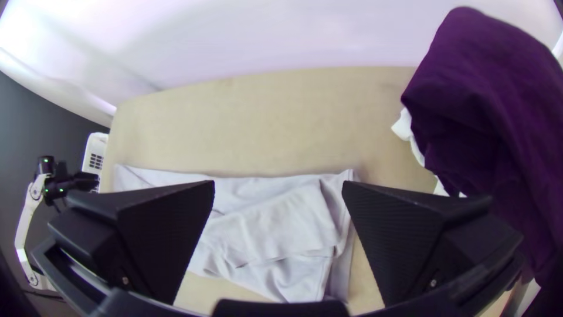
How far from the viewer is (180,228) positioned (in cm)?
6.6

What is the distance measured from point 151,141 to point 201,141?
0.191m

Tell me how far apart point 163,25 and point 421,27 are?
0.545 metres

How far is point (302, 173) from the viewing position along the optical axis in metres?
0.282

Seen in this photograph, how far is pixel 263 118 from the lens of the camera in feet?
1.094

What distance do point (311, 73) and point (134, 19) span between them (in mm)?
439

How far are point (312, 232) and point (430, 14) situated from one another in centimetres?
40.2

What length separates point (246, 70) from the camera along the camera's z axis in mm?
503

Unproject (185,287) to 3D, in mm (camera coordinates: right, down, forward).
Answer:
(-195, 311, 284)

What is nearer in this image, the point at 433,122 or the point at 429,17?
the point at 433,122

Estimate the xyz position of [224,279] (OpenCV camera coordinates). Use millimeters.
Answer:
(-97, 244, 266)

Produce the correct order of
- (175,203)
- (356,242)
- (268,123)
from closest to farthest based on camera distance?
1. (175,203)
2. (356,242)
3. (268,123)

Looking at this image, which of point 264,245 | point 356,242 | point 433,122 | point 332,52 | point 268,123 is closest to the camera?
point 433,122

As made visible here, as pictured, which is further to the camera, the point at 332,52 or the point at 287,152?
the point at 332,52

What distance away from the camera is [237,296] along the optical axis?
249 millimetres

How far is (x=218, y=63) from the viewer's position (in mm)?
488

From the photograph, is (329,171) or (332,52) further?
(332,52)

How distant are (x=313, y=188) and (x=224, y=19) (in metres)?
0.353

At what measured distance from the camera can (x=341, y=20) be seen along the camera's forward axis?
12.37 inches

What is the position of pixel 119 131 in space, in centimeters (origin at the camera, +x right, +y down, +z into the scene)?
(-56.8, -1.0, 53.8)

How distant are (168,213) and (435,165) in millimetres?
208

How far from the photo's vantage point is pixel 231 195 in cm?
27.6

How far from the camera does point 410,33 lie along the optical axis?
0.290m
